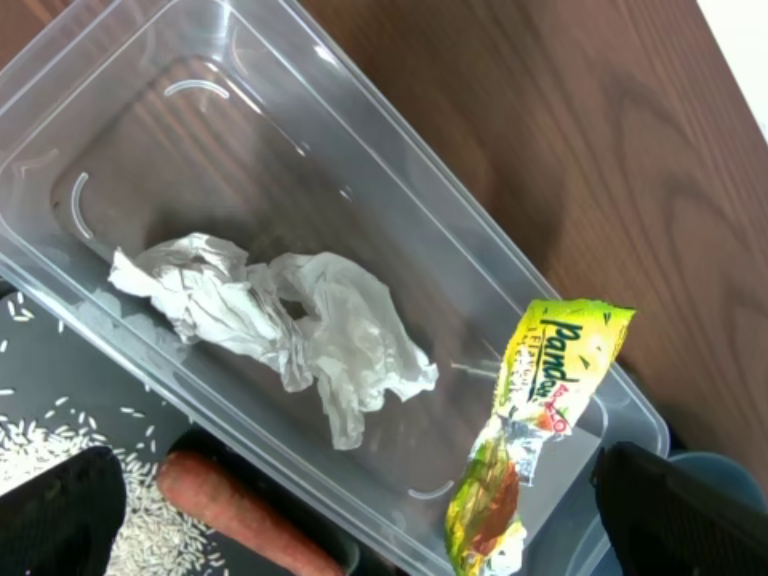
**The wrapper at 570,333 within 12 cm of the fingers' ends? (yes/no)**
No

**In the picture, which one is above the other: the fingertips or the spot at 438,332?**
The spot at 438,332

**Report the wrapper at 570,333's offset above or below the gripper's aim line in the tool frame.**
4.7 cm down

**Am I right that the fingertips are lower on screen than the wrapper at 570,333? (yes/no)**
Yes

